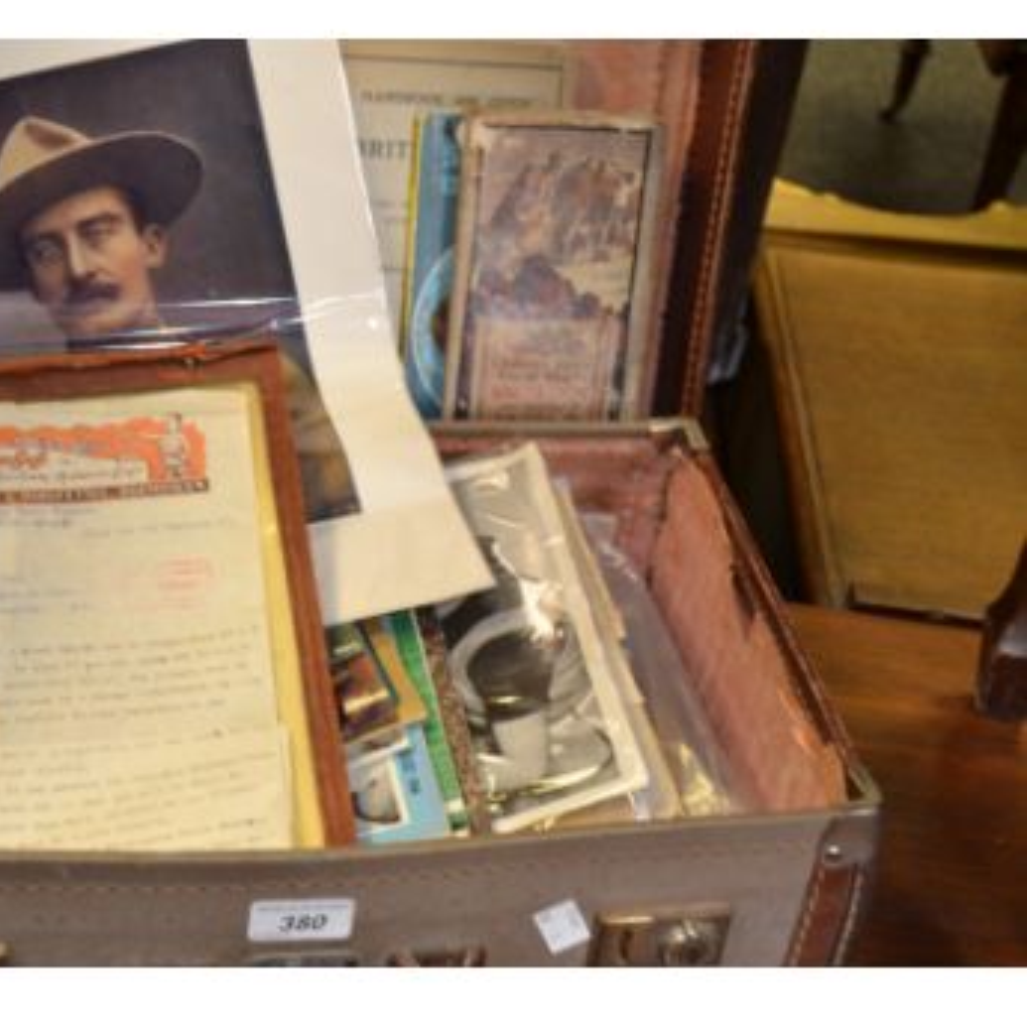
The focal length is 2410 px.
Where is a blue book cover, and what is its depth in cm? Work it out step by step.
Pixel: (430, 257)
Edge pixels: (424, 415), (439, 114)
Apparent size = sqrt((439 - 424)**2 + (415 - 114)**2) = 301 px
Real size ~ 13.6 cm
Distance = focal length * real size / apparent size = 2410 * 13.6 / 301 = 108.9 cm
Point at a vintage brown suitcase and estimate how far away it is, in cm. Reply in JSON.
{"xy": [433, 882], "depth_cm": 87.8}
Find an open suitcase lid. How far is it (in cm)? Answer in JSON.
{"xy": [602, 78], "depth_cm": 106.7}
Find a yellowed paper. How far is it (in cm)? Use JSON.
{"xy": [31, 626], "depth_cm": 96.1}
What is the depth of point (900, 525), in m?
1.38
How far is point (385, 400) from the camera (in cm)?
108.0
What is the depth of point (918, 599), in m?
1.30
